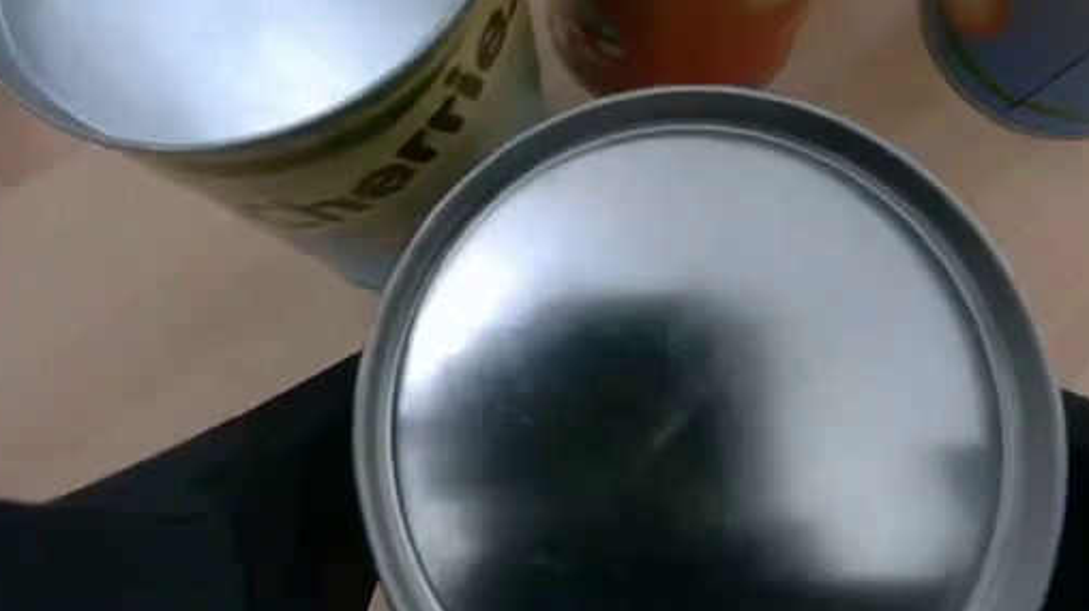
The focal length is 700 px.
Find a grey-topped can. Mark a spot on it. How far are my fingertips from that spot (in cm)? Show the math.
Where the fingertips would meet: at (664, 352), depth ≈ 10.9 cm
Grey-topped can: at (710, 399), depth ≈ 7.3 cm
Ahead = object depth - fingertip depth = 7.3 - 10.9 = -3.6 cm
Right of the fingertips ≈ 0.1 cm
Down from the fingertips ≈ -0.1 cm
Straight-line distance = √(ahead² + right² + down²) = √((-3.6)² + 0.1² + (-0.1)²) = 3.6 cm
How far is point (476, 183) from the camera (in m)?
0.079
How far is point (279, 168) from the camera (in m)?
0.080
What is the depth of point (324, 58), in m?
0.076
